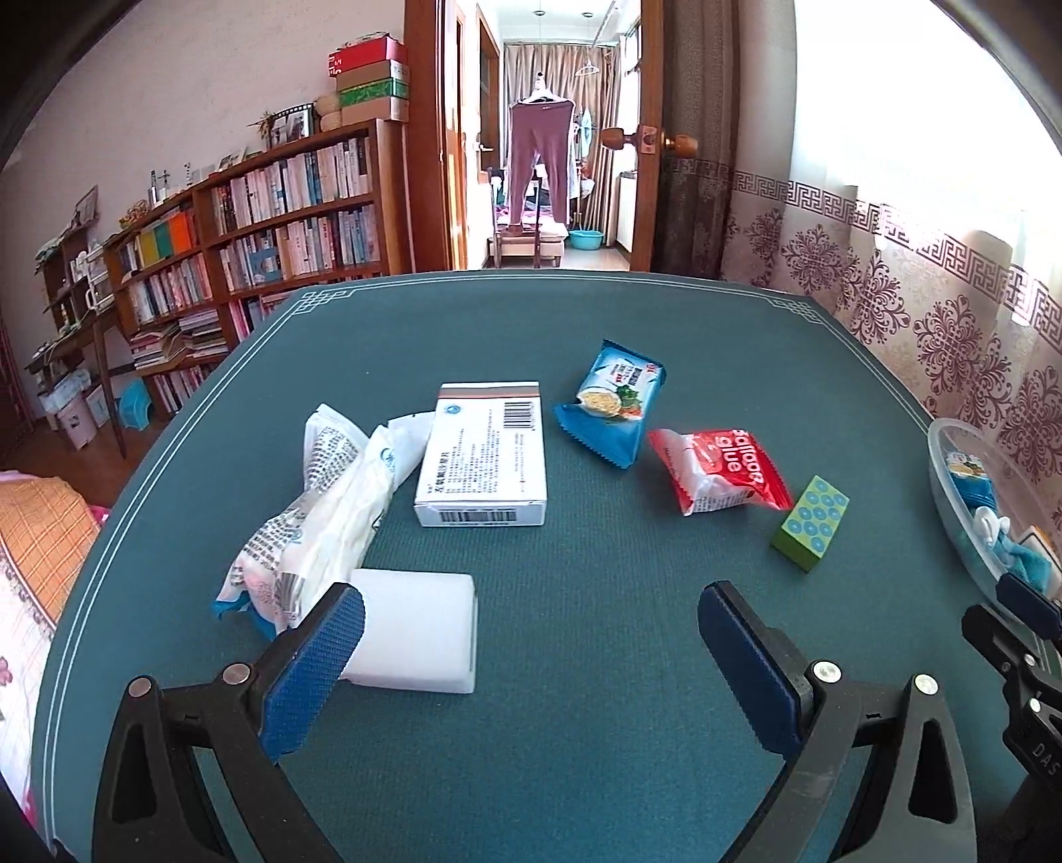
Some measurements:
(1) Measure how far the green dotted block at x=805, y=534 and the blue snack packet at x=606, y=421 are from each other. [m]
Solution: 0.132m
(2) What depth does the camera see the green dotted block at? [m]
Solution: The depth is 0.180m.
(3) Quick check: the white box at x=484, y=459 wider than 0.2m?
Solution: no
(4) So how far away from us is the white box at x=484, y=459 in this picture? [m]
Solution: That's 0.210m.
